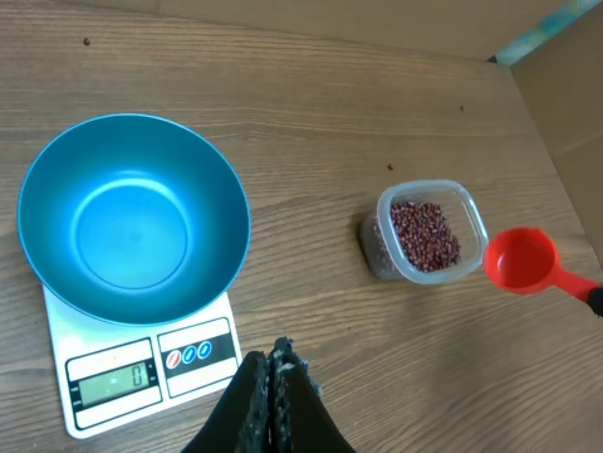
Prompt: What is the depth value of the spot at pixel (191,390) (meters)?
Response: 0.353 meters

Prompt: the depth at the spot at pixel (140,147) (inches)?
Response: 13.4 inches

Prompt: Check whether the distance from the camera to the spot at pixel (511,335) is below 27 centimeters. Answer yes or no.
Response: no

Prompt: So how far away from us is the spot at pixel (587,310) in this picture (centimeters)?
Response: 72.2 centimeters

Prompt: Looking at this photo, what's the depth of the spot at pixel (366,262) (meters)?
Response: 0.518 meters

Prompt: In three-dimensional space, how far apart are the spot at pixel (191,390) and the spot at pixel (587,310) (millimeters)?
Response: 690 millimeters

